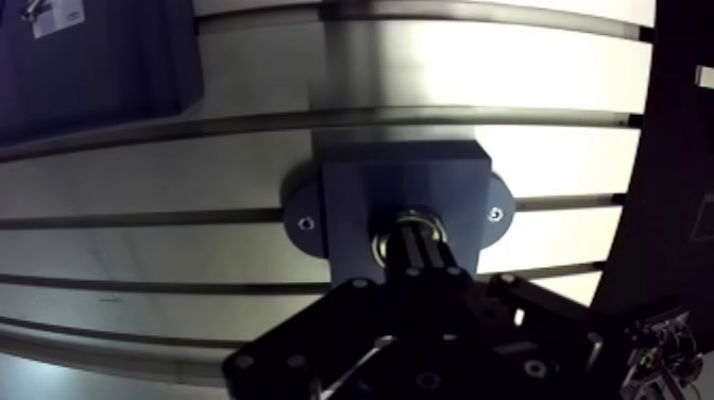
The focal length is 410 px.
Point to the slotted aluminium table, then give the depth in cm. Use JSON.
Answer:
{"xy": [425, 65], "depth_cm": 17.4}

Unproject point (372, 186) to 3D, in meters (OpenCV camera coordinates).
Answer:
(0.013, -0.007, 0.175)

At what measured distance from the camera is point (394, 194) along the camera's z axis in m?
0.177

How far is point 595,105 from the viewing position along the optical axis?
180 mm

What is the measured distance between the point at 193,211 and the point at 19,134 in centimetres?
11.7

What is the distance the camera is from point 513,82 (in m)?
0.176

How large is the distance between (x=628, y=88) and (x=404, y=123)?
12.8 cm

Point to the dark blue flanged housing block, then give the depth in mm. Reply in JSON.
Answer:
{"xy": [361, 197], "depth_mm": 177}

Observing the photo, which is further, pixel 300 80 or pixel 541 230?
pixel 541 230

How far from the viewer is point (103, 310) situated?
0.248 metres

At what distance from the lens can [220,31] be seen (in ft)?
0.549

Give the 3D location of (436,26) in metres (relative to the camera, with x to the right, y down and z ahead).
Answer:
(0.042, -0.079, 0.166)

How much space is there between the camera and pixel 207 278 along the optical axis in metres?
0.231

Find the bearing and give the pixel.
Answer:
[383,244]

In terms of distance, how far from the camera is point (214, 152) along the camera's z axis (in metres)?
0.194

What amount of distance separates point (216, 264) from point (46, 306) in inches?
6.60

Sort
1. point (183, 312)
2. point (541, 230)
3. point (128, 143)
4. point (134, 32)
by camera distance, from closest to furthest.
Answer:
point (134, 32), point (128, 143), point (541, 230), point (183, 312)

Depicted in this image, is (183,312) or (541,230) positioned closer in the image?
(541,230)

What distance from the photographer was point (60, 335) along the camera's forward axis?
10.56 inches

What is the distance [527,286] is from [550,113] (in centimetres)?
11.0
